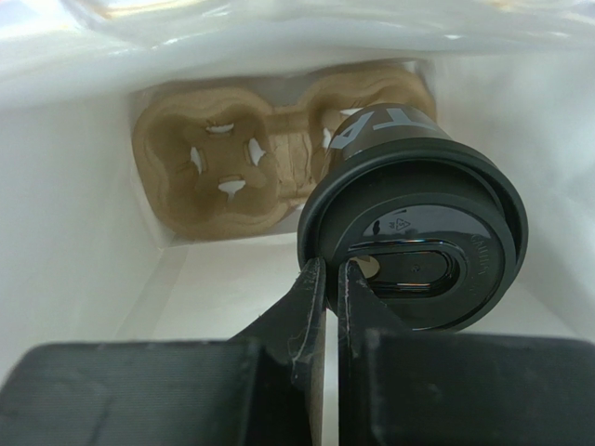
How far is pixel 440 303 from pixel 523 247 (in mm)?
37

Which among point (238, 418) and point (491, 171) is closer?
point (238, 418)

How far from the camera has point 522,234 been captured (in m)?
0.138

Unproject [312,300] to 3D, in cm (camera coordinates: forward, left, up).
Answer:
(10.1, -0.4, -1.9)

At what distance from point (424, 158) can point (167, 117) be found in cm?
22.8

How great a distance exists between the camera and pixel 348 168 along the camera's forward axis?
0.444 feet

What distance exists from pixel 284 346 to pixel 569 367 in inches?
2.02

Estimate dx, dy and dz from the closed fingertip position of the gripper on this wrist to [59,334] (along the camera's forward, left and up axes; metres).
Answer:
(0.071, 0.136, -0.042)

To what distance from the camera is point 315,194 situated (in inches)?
5.58

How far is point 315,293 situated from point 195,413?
76mm

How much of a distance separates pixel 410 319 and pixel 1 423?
0.462 ft

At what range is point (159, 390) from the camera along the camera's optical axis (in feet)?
0.105

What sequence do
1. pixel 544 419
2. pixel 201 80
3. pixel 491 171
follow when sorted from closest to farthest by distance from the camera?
pixel 544 419 < pixel 491 171 < pixel 201 80

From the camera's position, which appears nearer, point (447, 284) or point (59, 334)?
point (447, 284)

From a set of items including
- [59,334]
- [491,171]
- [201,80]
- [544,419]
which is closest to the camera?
[544,419]

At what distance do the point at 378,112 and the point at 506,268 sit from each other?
8.2cm

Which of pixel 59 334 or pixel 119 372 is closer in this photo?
pixel 119 372

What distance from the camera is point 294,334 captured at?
0.261 feet

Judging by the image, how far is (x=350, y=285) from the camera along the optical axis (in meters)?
0.111

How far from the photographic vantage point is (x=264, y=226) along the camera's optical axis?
1.081 feet

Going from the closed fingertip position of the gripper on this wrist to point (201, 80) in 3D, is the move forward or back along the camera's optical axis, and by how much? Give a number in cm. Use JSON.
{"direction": "forward", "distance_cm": 14.9}

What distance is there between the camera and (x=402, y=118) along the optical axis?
6.19 inches

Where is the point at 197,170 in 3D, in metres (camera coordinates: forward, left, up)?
(0.332, 0.080, 0.043)

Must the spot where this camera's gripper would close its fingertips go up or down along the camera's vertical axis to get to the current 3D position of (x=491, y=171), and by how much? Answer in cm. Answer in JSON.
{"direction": "up", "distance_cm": 3.4}

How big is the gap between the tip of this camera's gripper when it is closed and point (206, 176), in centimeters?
21.0

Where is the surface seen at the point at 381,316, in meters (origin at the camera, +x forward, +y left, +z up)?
(0.089, -0.019, -0.021)

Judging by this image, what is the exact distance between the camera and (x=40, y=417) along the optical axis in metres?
0.032
